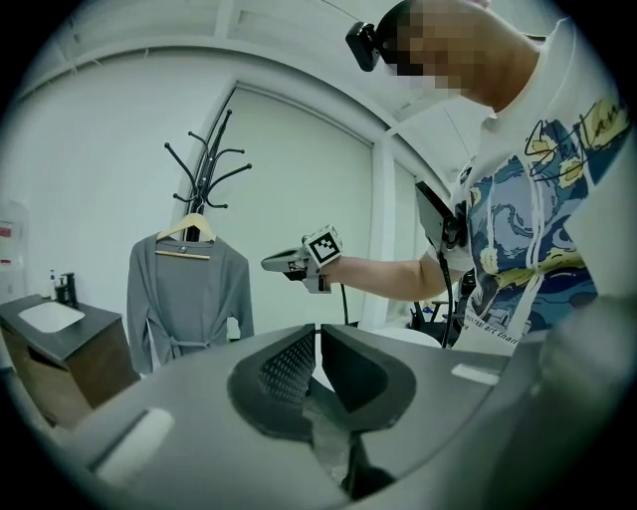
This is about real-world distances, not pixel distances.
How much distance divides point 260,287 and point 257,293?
0.045m

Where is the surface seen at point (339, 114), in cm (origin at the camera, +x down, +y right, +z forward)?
(-128.3, 19.4, 108.7)

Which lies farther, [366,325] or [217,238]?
[366,325]

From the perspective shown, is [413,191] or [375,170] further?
[413,191]

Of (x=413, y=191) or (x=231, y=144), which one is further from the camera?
(x=413, y=191)

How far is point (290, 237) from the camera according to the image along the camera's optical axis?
103.5 centimetres

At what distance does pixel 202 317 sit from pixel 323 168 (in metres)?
1.248

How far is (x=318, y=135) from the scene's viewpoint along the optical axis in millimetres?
1109

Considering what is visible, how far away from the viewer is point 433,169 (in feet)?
5.272

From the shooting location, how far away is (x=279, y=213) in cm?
99.5

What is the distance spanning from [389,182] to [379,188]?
129 millimetres

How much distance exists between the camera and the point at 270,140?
0.936 meters

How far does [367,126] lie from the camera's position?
3.850ft

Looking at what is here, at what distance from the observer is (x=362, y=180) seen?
1319 mm

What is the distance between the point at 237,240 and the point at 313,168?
0.781 meters

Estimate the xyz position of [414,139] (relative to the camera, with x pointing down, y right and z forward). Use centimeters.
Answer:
(-134.4, 113.6, 135.5)

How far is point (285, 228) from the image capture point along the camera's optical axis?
1018 mm

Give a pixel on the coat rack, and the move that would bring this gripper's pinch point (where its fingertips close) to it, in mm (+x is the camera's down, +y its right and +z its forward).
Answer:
(206,183), offset (-336, -466, 389)
